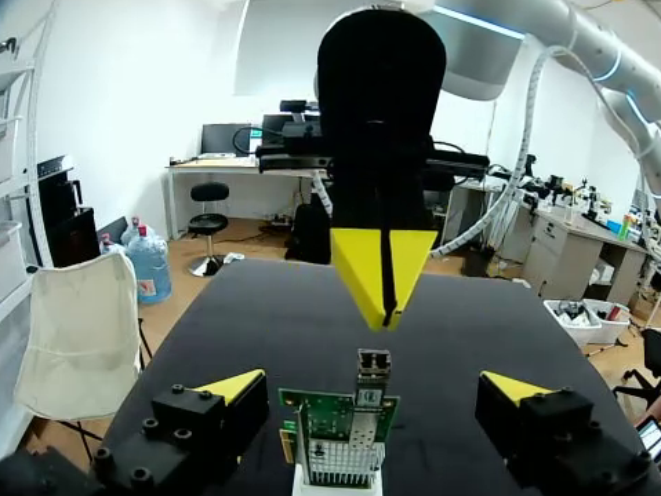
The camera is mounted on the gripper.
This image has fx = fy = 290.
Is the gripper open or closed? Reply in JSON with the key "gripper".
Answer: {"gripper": "open"}
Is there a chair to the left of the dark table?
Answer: Yes, there is a pale chair to the left of the dark table.
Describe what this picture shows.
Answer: A gripper with yellow-tipped fingers is positioned around a green circuit board on a dark table, with a robot arm, a chair, water bottles and desks in the room behind.
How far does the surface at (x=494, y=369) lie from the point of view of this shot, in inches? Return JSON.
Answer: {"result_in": 13.2}
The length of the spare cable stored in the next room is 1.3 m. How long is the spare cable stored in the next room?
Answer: The spare cable is 1.3 m long.
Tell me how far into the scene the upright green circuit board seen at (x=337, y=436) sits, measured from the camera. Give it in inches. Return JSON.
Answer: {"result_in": 5.9}
